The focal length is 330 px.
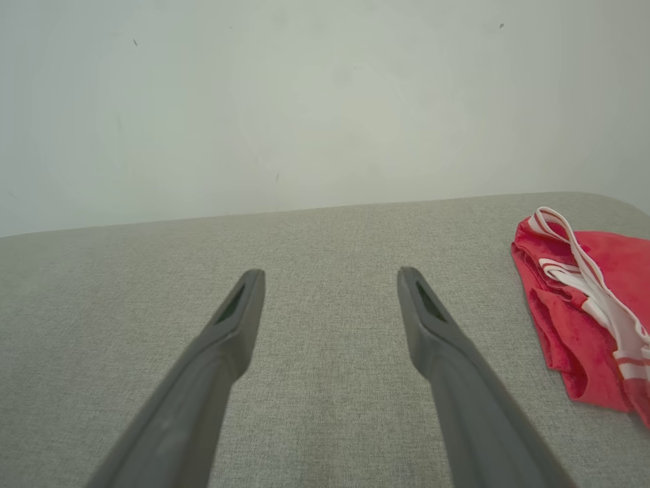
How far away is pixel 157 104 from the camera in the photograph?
0.60 m

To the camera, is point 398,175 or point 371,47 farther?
point 398,175

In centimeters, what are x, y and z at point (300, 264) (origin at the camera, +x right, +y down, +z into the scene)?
(-2.4, 2.0, 32.7)

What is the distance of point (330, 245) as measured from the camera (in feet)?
1.15

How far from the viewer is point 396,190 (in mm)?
617

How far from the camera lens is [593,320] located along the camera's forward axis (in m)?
0.20

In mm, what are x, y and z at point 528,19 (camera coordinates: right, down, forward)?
(293, -323, 476)

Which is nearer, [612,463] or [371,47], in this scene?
[612,463]

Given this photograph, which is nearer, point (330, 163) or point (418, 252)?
point (418, 252)

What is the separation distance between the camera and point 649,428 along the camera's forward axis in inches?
5.71

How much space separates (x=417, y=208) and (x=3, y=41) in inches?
29.49

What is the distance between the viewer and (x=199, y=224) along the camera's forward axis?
46.5 cm

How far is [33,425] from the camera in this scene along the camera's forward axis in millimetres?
213

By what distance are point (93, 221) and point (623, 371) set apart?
2.871 ft

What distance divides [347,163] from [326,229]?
25.1cm

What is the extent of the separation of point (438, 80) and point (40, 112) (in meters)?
0.71

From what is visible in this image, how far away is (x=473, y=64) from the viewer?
0.51m
